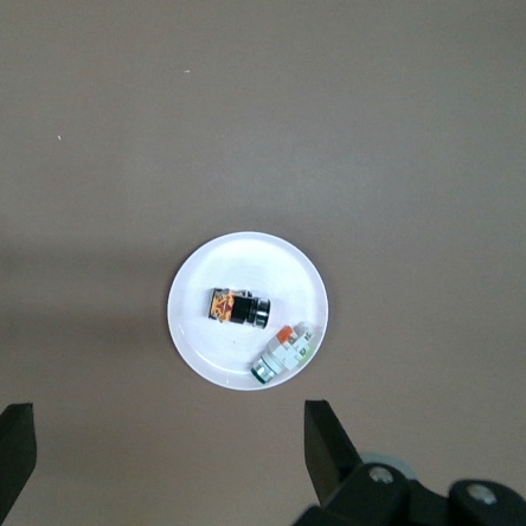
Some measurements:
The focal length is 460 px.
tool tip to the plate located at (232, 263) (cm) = 38
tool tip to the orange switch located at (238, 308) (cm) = 35
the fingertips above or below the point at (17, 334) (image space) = below
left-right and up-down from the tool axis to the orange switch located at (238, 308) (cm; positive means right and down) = 6, 5
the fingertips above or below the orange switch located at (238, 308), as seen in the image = below
